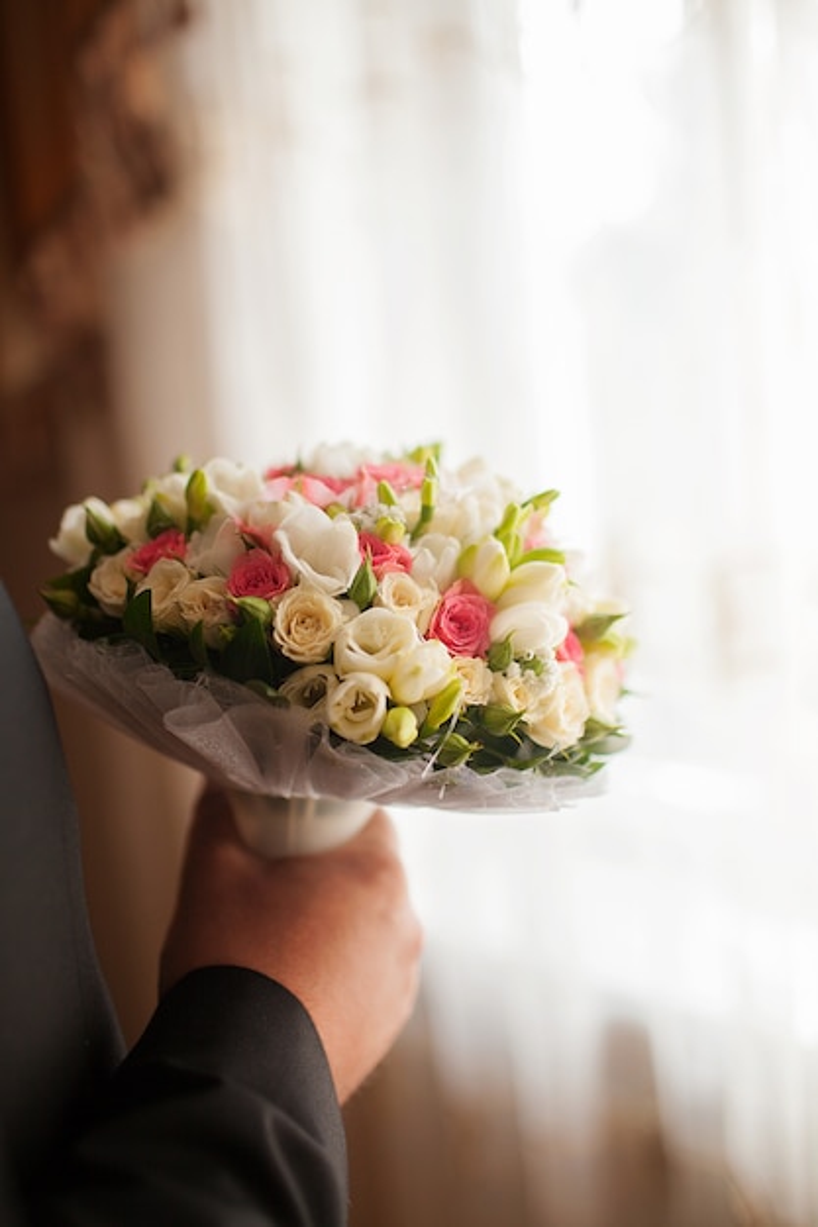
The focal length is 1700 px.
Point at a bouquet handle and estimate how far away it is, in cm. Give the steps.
Position in the image: (297, 822)
Opposite edges: (236, 822), (365, 824)
Apparent span = √((365 - 236)² + (824 - 822)²) = 129 px
Physical span ≈ 5.7 cm
Depth = focal length × physical span / apparent span = 1700 × 5.7 / 129 = 75.1 cm
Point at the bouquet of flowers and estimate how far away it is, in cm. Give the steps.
Position in the image: (340, 630)
Opposite edges: (51, 583), (622, 677)
Apparent span = √((622 - 51)² + (677 - 583)²) = 579 px
Physical span ≈ 22.7 cm
Depth = focal length × physical span / apparent span = 1700 × 22.7 / 579 = 66.6 cm
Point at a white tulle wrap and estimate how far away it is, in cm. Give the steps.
Position in the image: (271, 747)
Opposite edges: (44, 669), (593, 794)
Apparent span = √((593 - 44)² + (794 - 669)²) = 563 px
Physical span ≈ 22.0 cm
Depth = focal length × physical span / apparent span = 1700 × 22.0 / 563 = 66.4 cm
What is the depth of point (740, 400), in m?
0.82
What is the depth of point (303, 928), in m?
0.70
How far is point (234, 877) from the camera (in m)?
0.74
